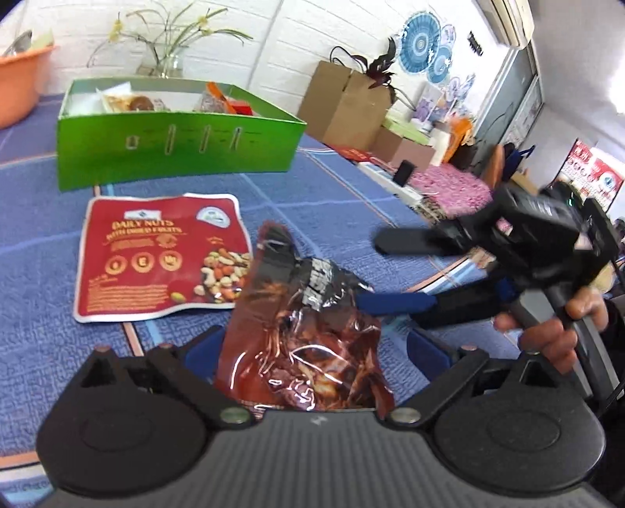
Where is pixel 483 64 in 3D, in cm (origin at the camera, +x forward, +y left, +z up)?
(132.6, -102.3, 124.1)

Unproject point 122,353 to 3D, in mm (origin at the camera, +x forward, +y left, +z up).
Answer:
(119, 103, -48)

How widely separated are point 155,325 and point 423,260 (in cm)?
28.4

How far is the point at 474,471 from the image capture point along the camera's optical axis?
37 millimetres

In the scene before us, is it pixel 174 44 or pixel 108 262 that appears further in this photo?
pixel 174 44

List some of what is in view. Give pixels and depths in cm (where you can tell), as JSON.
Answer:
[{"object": "orange basin", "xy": [20, 78]}, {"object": "crumpled dark brown snack bag", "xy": [305, 344]}, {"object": "blue cloth", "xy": [332, 188], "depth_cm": 38.6}, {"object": "green box", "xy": [176, 145], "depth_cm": 23.5}]

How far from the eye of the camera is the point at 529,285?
155 millimetres

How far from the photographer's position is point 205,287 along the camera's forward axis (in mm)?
165

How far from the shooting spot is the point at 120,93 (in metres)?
0.211

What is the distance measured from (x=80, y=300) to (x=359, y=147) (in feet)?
3.177

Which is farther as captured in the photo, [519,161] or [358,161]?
[519,161]

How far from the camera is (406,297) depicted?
0.198 m

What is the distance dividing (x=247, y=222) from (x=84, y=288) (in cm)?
14.9

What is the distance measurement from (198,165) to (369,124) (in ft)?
2.567

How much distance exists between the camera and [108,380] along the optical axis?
6.9cm

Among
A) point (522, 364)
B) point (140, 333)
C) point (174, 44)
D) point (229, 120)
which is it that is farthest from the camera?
point (174, 44)

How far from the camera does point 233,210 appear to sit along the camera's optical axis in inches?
9.47

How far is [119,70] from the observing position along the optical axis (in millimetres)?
432
